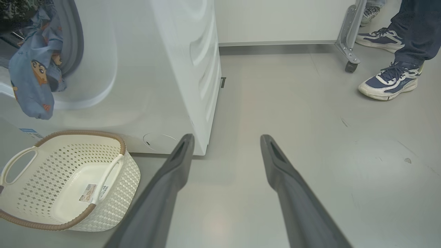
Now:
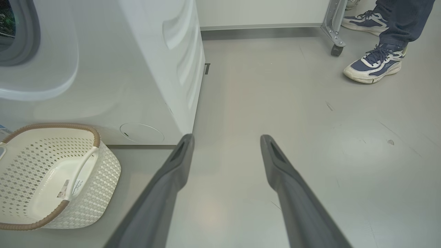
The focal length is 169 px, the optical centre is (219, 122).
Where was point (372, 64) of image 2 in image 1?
[387, 82]
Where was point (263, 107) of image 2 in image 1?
[278, 121]
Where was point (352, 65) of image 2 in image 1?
[367, 82]
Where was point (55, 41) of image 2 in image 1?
[96, 58]
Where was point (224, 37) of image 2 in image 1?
[239, 52]
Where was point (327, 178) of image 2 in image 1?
[343, 195]
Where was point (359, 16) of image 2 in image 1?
[373, 33]
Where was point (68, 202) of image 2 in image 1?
[95, 206]
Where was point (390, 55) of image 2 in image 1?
[405, 73]
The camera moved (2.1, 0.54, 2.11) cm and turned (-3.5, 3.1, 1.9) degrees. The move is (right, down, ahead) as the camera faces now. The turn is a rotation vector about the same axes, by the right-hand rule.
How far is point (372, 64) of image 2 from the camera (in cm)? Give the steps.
In image 1: (387, 82)
Lens distortion: too large to triangulate
Estimated depth ≈ 61.4 cm
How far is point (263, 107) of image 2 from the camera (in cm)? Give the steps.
In image 1: (278, 121)
Lens distortion: small
Corrected for the turn = (278, 121) rotated by (3.5, -3.1, -1.9) degrees = (268, 109)
Parallax in x = 268 - 263 = 5 px, too small to triangulate
Estimated depth ≈ 59.2 cm
